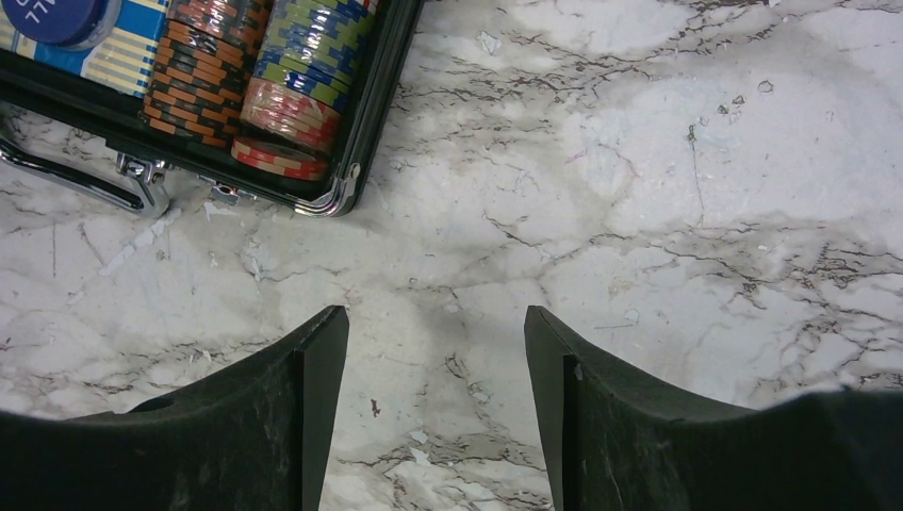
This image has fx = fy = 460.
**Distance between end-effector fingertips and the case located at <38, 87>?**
0.202 meters

